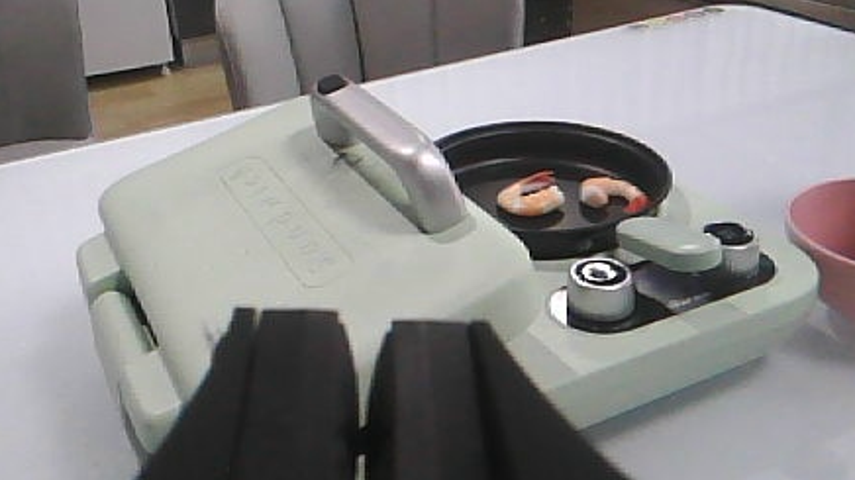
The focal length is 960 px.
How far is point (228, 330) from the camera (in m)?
0.110
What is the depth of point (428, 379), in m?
0.101
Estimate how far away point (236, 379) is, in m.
0.097
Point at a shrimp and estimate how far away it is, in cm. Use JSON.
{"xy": [534, 194], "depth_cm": 61.2}
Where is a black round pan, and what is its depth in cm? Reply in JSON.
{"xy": [495, 155], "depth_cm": 67.8}
